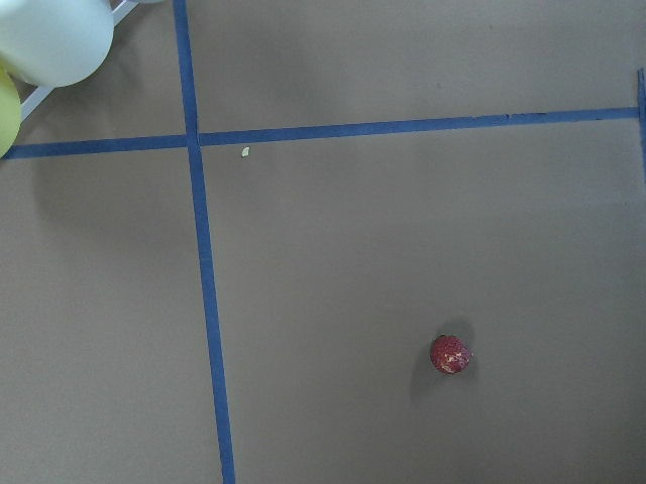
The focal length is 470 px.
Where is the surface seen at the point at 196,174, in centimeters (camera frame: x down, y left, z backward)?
(-5.4, 9.9, -36.4)

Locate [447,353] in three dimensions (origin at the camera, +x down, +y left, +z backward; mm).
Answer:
(85, -98, -369)

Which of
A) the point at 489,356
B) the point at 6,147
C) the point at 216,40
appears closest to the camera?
the point at 6,147

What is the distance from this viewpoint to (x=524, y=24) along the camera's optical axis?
16.13 inches

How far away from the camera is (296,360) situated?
37.6cm

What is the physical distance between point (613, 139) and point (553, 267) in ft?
0.43

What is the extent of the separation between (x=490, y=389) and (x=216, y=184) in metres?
0.29

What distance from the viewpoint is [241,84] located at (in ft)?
1.22

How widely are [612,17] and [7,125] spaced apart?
48.9 cm

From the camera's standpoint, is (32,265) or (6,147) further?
(32,265)

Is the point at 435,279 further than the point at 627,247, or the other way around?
the point at 627,247

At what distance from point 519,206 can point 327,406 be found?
0.24m

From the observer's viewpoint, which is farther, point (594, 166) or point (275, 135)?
point (594, 166)

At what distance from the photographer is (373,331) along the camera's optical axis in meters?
0.39

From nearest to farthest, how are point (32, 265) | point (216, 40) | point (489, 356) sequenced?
point (32, 265) → point (216, 40) → point (489, 356)

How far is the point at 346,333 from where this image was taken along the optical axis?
38.3cm

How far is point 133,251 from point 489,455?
339 mm

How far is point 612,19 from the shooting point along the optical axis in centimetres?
42.4

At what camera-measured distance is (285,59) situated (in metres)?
0.38

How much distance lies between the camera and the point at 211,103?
36.6cm

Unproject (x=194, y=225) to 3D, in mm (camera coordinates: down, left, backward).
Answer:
(-15, 100, -364)

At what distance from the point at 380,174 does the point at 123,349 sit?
243 mm

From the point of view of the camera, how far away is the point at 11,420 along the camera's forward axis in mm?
341
